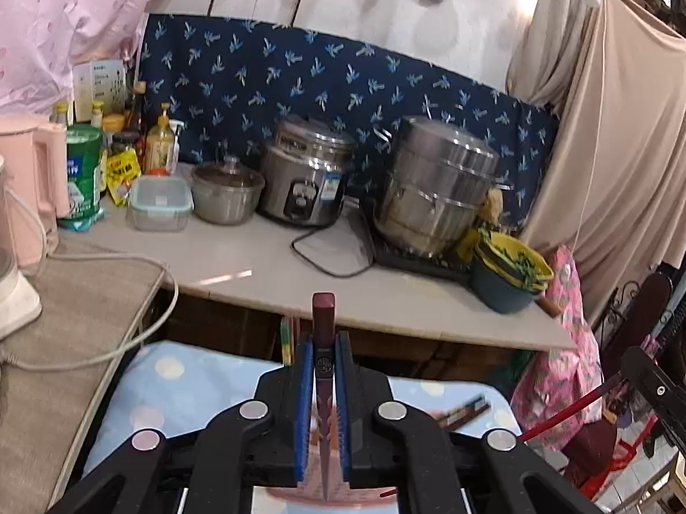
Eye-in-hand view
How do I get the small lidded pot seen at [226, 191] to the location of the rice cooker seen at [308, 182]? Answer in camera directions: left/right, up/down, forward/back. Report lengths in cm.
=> right by 18.8 cm, then up by 2.8 cm, then forward by 6.1 cm
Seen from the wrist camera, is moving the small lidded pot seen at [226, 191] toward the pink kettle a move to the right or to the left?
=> left
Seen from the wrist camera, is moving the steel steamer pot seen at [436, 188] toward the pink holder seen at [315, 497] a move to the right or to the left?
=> left
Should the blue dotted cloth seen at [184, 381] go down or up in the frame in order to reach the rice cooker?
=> up
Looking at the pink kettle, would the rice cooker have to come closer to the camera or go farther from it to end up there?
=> closer
